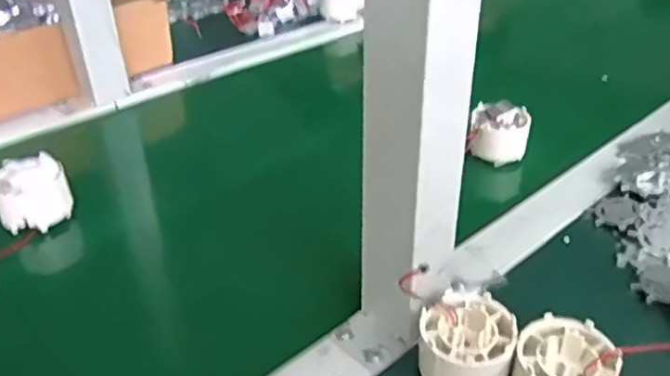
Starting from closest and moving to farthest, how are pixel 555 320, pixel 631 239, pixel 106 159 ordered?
1. pixel 555 320
2. pixel 631 239
3. pixel 106 159

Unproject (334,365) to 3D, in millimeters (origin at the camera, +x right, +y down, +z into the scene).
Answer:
(0, 103, 366)

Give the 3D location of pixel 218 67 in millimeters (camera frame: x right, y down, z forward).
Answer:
(-139, -144, 748)

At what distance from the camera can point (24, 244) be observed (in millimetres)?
495

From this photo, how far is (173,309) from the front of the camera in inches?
32.69

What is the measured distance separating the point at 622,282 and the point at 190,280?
0.56 meters

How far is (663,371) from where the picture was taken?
352mm

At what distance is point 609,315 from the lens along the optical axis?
403 millimetres

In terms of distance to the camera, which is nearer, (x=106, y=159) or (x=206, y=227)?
(x=106, y=159)

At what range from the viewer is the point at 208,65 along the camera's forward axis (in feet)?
2.47

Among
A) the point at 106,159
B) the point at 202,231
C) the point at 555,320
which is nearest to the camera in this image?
the point at 555,320

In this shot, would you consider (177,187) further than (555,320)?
Yes

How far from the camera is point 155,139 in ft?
2.42

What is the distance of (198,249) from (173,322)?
110 millimetres

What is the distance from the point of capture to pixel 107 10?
635 millimetres

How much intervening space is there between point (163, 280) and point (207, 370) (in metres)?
0.15

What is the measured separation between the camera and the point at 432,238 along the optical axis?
0.34m

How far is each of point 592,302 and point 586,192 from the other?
0.13m

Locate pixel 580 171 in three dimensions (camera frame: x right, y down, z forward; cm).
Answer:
(21.9, -1.5, 54.6)

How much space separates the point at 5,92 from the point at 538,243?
543mm

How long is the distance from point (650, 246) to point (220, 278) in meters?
0.55

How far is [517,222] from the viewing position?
1.579 ft

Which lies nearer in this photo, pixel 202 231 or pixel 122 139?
pixel 122 139
